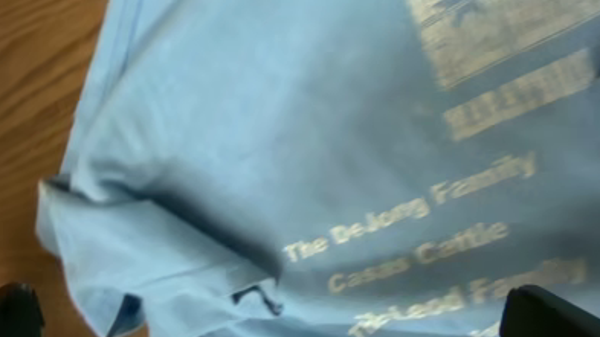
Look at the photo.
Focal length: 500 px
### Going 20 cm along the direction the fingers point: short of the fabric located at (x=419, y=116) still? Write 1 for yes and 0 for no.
0

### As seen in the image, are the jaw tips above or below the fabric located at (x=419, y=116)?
Below

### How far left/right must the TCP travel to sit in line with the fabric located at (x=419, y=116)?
Right by 5.7 cm

